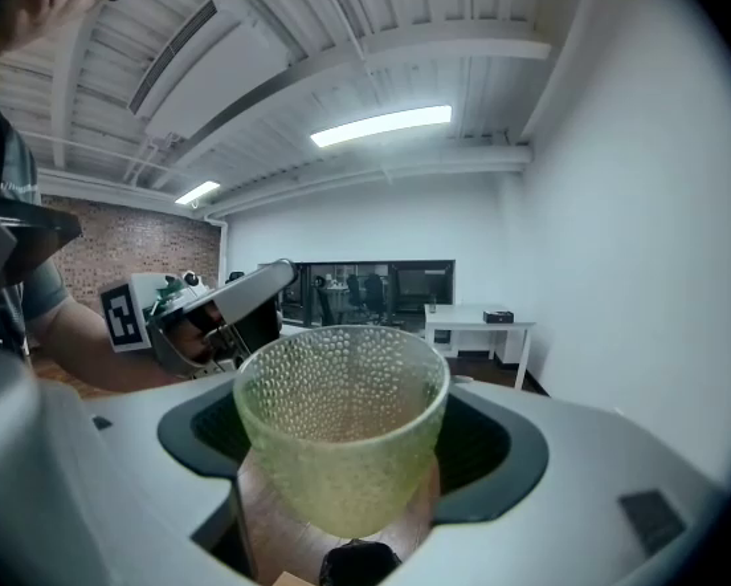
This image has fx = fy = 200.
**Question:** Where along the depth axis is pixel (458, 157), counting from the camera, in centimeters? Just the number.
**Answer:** 141.2

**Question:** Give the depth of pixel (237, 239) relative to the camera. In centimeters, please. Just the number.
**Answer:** 303.4

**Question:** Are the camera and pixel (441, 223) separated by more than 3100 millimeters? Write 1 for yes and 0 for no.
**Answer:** 0

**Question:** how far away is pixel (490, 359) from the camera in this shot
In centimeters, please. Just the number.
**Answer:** 199.6

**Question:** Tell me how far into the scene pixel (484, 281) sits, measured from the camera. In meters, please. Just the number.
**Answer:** 1.993

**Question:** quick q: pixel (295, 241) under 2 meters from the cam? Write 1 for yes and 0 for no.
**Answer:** 0

